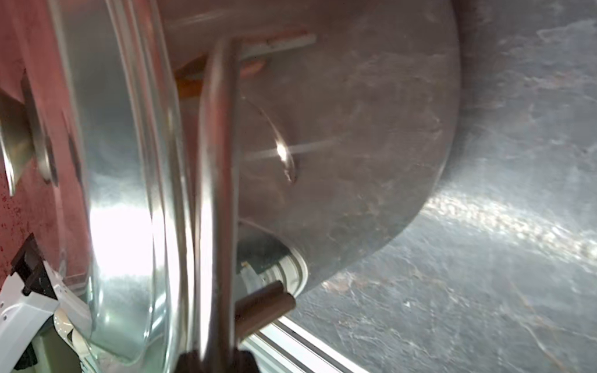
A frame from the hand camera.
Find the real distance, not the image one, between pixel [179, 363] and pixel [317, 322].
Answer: ~30.3 cm
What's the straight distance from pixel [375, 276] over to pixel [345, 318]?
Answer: ~5.4 cm
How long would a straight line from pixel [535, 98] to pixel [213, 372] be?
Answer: ~21.4 cm
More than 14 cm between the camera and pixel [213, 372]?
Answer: No
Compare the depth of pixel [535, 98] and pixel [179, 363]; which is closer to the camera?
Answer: Pixel [179, 363]
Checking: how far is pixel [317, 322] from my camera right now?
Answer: ~37.7 cm
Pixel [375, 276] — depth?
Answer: ~32.3 cm
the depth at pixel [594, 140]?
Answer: ~22.3 cm
